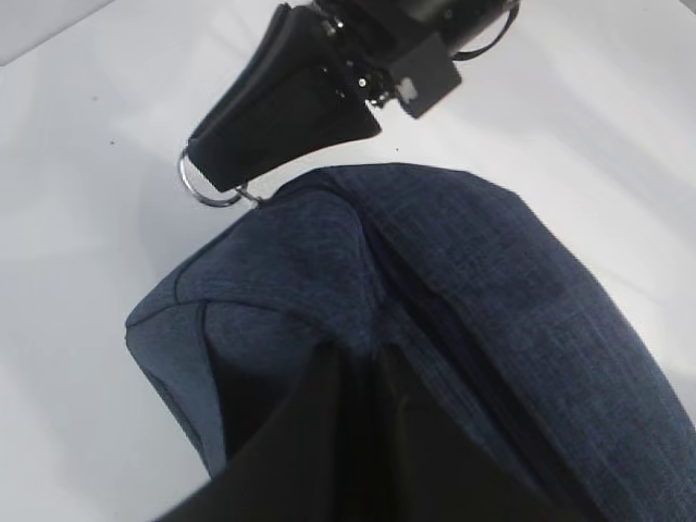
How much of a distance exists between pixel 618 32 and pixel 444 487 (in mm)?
577

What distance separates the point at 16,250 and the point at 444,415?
1.030 ft

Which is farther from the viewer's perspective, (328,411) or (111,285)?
(111,285)

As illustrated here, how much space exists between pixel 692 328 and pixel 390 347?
408 mm

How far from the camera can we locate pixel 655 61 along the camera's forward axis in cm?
52.8

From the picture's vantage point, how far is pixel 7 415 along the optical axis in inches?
11.34

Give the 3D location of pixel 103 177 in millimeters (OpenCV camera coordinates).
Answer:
(-157, -42, 347)

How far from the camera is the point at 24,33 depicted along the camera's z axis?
35.1 cm

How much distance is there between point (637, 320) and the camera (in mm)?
415

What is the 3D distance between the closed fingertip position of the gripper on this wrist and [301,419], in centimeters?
3.6

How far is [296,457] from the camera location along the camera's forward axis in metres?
0.07

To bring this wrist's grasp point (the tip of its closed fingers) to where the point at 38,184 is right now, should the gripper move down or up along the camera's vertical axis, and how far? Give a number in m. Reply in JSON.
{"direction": "up", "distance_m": 0.068}

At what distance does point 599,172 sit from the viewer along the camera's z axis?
458 millimetres

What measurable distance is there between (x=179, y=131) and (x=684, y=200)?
0.42m

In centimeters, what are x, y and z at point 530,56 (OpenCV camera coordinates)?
(16.4, -16.9, 48.5)

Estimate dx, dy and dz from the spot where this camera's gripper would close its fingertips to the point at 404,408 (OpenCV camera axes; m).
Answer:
(0.007, -0.004, -0.030)

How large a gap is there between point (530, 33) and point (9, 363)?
0.48 meters

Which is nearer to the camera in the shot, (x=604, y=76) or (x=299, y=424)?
(x=299, y=424)

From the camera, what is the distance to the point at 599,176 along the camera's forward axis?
0.46m

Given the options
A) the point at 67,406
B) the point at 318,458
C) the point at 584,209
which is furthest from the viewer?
the point at 584,209

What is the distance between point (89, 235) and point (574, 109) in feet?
1.32

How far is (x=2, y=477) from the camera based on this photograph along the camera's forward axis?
0.28 m

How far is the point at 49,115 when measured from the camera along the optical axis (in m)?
0.35

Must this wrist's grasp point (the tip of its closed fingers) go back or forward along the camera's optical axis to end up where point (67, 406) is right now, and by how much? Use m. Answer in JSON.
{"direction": "forward", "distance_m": 0.176}

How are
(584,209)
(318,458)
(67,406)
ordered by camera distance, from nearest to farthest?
(318,458) → (67,406) → (584,209)

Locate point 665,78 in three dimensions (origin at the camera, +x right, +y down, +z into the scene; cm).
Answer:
(30.6, -15.9, 52.2)
